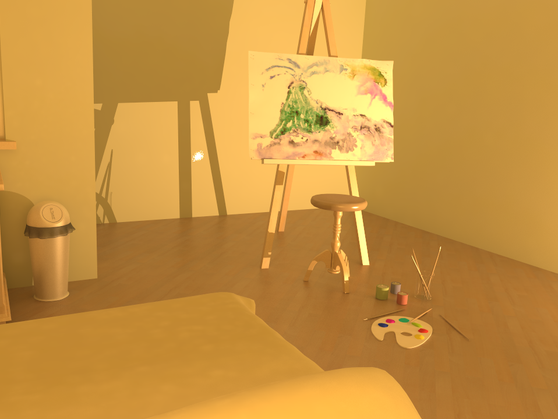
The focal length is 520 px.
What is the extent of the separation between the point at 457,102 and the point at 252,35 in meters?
1.96

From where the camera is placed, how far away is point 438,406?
2000mm

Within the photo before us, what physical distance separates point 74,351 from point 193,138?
139 inches

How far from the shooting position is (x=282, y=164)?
11.6ft

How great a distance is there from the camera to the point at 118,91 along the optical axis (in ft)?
14.3

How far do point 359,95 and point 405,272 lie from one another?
1.27 metres

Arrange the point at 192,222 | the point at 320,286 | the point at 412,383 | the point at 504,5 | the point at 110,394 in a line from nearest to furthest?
the point at 110,394 → the point at 412,383 → the point at 320,286 → the point at 504,5 → the point at 192,222

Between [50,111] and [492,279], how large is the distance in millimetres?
2990

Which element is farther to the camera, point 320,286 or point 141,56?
point 141,56

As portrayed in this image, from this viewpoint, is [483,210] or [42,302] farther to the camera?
[483,210]

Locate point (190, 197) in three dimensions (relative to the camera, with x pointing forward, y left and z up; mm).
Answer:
(4865, 838, 110)

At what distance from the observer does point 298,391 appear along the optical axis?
116 cm

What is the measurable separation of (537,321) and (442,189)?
1947mm

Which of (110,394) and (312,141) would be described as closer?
(110,394)

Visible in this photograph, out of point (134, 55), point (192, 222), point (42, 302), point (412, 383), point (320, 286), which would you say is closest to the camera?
point (412, 383)

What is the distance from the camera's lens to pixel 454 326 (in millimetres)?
2724

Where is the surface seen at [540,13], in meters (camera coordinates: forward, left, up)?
(3.74, -1.89, 1.42)

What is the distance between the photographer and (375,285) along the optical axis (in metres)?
3.31

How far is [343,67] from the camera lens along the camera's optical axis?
3592 mm

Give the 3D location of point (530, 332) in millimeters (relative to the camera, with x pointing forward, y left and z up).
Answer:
(2720, -1318, -643)

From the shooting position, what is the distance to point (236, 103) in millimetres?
4901

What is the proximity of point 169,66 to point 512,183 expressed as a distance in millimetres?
3013

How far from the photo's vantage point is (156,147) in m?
4.61
